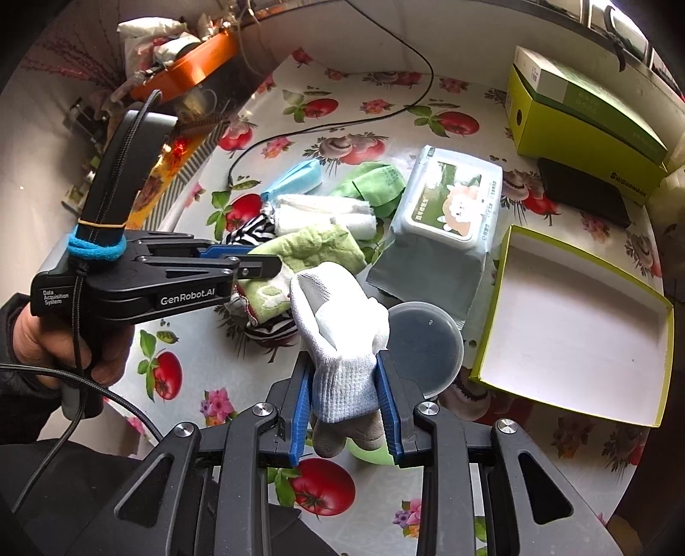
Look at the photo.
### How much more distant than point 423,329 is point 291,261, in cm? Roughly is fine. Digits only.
4

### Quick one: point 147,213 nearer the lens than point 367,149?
No.

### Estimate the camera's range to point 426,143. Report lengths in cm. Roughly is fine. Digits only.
31

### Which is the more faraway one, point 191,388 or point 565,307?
point 191,388

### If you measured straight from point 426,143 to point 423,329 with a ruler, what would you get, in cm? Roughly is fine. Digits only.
28

